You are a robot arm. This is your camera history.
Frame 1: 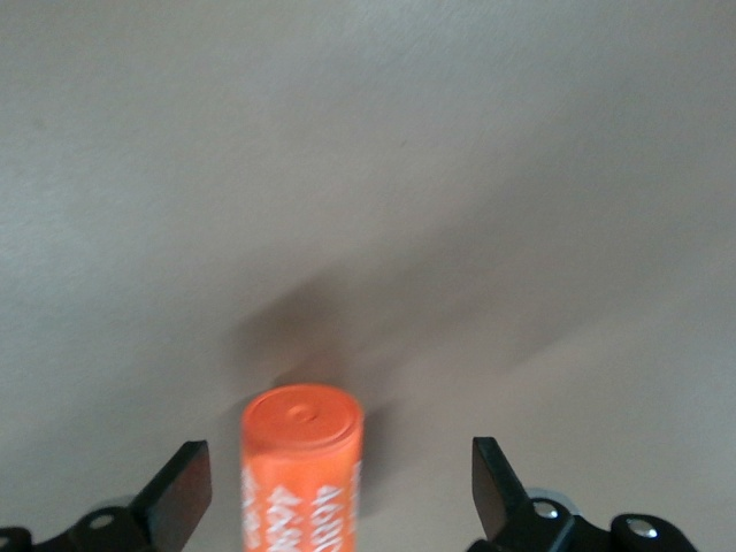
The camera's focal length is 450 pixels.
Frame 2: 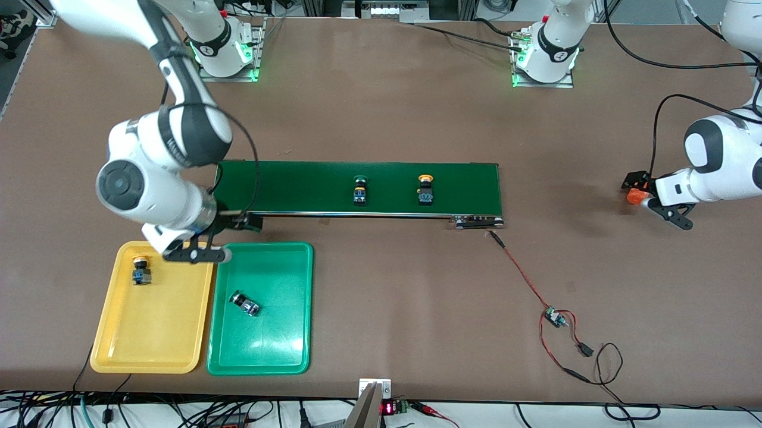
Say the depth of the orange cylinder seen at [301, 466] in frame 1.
Close to 15.7 cm.
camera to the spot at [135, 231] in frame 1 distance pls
Its depth is about 16.1 cm.
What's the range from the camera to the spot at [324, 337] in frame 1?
Somewhere near 18.8 cm.
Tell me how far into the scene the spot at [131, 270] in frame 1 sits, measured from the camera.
I'd say 16.5 cm.
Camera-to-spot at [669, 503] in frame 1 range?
Its depth is about 25.7 cm.
